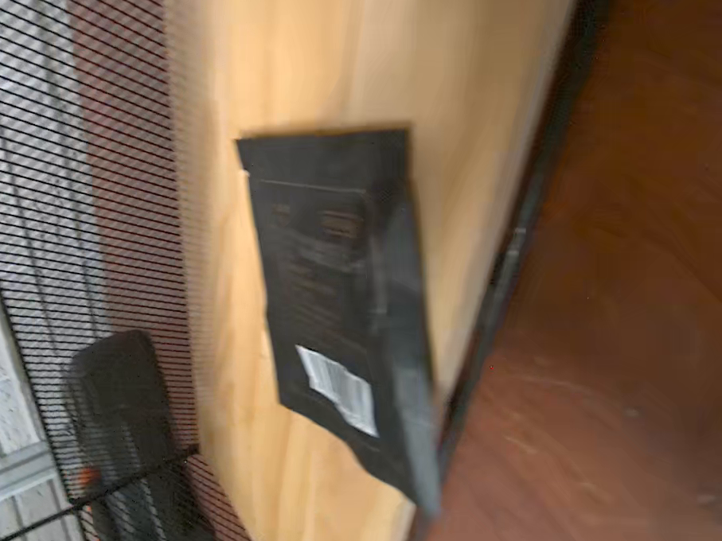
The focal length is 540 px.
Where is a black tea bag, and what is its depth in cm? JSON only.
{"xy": [333, 216], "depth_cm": 15.1}
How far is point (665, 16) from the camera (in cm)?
8.2
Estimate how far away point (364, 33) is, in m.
0.126
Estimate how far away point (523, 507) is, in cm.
13.7
